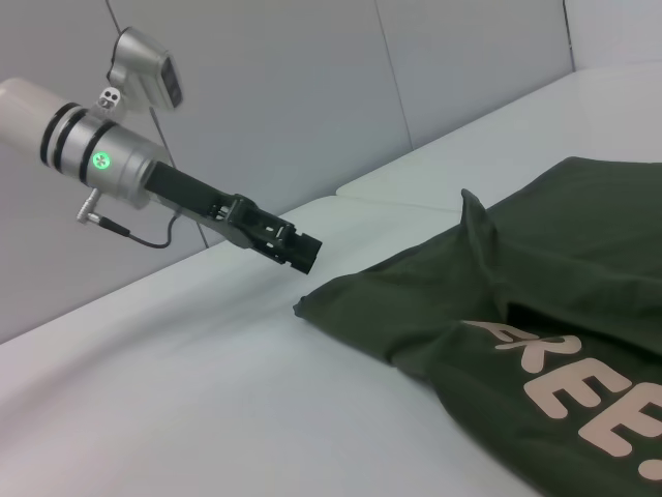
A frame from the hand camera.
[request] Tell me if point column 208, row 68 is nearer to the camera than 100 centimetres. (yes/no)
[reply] Yes.
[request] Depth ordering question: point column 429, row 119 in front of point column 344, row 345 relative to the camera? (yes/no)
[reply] No.
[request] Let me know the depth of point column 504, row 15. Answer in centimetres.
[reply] 112.4 centimetres.
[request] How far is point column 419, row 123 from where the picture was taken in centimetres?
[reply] 107.6 centimetres.
